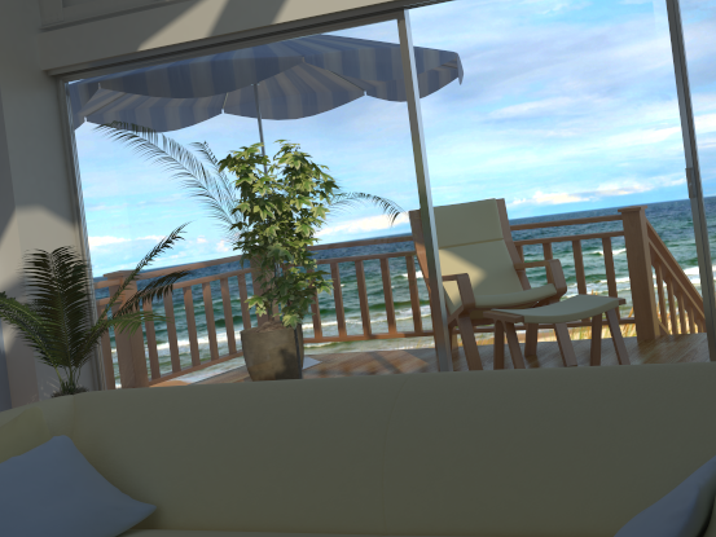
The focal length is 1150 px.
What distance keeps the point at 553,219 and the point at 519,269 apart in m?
4.74

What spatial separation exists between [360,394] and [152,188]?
3.60 m

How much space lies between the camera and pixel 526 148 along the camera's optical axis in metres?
11.6

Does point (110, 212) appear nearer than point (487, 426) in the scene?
No

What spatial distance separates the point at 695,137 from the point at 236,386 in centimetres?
250

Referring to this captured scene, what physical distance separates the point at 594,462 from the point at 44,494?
1334 millimetres

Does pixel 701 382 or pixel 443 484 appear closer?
pixel 701 382

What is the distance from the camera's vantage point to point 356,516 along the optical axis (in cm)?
282

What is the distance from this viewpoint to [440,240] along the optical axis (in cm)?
701

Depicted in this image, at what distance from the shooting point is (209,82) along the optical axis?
6029 millimetres

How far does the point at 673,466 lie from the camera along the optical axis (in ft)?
7.99

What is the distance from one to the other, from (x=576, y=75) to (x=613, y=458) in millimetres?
9379

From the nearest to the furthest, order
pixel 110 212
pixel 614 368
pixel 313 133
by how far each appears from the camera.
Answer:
1. pixel 614 368
2. pixel 313 133
3. pixel 110 212

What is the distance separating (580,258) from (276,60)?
2.49 meters

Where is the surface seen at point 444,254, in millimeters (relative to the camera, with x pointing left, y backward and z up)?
(-529, -6979, 86)

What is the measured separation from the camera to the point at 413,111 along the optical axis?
5435mm

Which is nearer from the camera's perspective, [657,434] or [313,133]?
[657,434]

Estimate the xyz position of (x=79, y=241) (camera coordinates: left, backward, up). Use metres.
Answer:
(1.53, -6.56, 0.16)

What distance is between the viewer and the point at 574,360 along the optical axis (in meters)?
6.48

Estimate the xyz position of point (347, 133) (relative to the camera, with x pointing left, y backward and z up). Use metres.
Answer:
(0.05, -5.66, 0.66)

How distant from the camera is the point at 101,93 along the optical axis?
6388mm

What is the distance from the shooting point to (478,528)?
2663 millimetres

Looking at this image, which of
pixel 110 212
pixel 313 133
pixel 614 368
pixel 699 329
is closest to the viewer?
pixel 614 368
